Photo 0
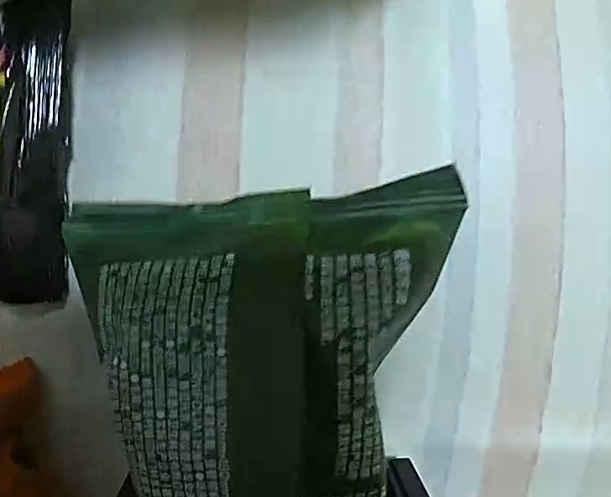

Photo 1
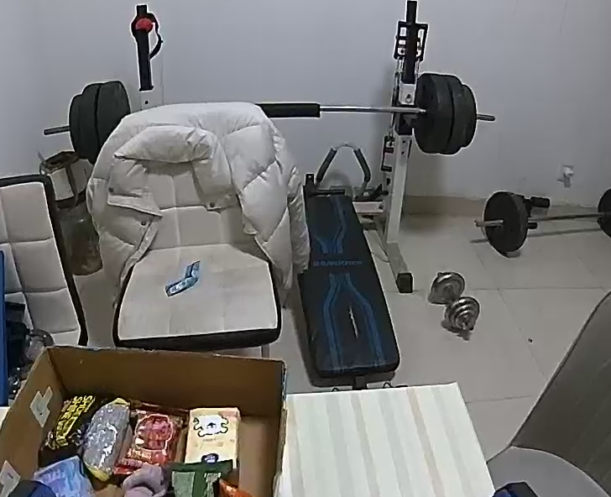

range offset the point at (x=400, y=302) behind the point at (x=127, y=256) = 0.545m
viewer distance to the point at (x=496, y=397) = 1.702m
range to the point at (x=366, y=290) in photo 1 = 1.915m
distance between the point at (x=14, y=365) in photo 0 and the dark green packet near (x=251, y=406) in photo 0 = 0.070m
